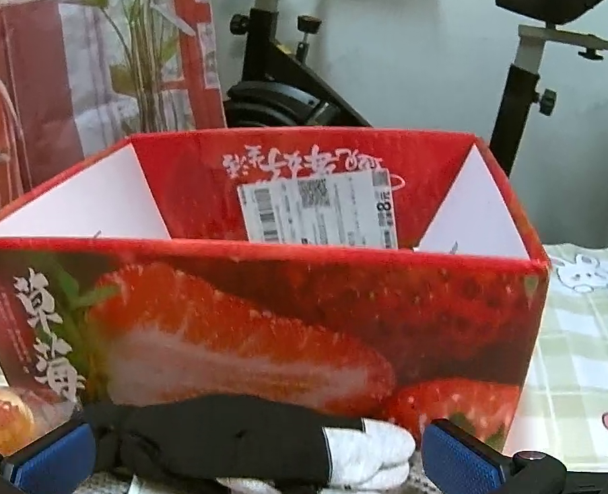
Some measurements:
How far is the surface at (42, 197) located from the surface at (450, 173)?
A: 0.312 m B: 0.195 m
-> A
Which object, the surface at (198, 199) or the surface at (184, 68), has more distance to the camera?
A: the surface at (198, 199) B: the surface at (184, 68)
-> B
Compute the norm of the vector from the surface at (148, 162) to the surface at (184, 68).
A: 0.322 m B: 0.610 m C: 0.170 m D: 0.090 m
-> B
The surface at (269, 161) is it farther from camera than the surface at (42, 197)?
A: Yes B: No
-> A
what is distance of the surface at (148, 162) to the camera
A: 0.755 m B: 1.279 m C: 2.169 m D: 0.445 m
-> D
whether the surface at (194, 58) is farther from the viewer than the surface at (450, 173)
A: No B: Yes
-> B
